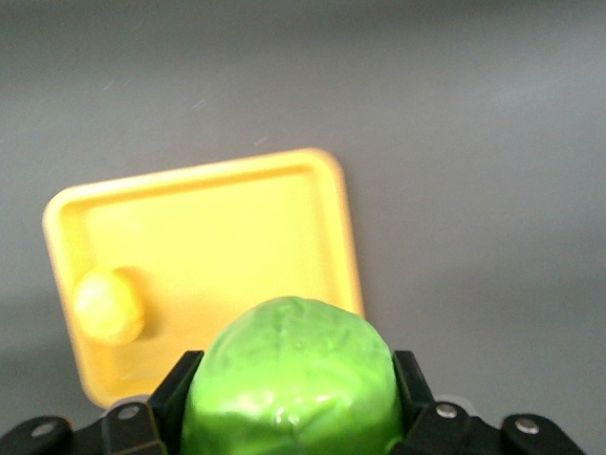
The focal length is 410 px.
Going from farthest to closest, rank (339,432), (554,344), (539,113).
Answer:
(554,344), (539,113), (339,432)

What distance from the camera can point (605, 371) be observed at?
18.62 inches

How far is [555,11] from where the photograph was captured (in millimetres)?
424

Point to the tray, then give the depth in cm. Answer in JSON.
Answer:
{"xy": [242, 233], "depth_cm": 47.3}

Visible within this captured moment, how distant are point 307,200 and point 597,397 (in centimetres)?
42.7

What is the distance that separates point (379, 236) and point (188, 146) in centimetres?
24.1

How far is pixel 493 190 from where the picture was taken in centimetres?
45.2

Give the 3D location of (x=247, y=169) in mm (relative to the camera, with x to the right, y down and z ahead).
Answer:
(-58, -62, 435)

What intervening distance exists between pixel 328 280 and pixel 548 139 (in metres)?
0.294

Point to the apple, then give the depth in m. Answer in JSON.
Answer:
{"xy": [290, 396], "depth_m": 0.109}

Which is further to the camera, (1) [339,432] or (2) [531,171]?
(2) [531,171]

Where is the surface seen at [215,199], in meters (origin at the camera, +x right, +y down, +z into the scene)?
(-0.100, -0.032, 0.469)

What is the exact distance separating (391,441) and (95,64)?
0.494 m

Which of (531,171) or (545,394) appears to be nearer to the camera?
(531,171)

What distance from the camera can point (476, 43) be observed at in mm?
433

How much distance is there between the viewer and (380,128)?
451 mm

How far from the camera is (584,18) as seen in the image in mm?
423

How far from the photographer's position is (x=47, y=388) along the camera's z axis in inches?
20.32

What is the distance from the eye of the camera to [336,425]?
0.108 meters
